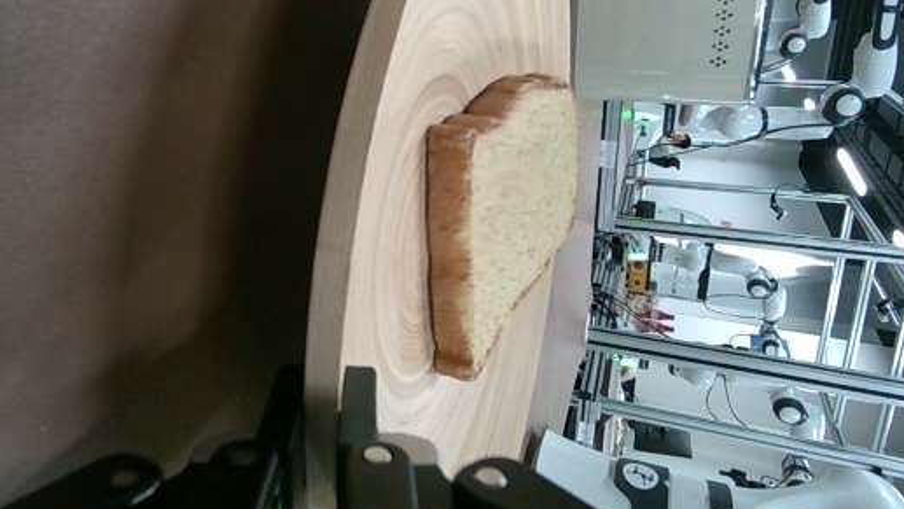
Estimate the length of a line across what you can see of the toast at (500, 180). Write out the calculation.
True span ≈ 11.2 cm
Endpoints: (500, 79), (500, 331)
Span in pixels = 331 - 79 = 252 px
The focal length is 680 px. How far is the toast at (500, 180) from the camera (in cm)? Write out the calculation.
Depth = focal length * true span / span in pixels = 680 * 11.2 / 252 = 30.2 cm
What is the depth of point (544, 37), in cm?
33.5
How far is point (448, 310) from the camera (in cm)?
27.2
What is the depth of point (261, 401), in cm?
19.6
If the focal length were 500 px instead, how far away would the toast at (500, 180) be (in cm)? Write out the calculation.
Depth = focal length * true span / span in pixels = 500 * 11.2 / 252 = 22.2 cm
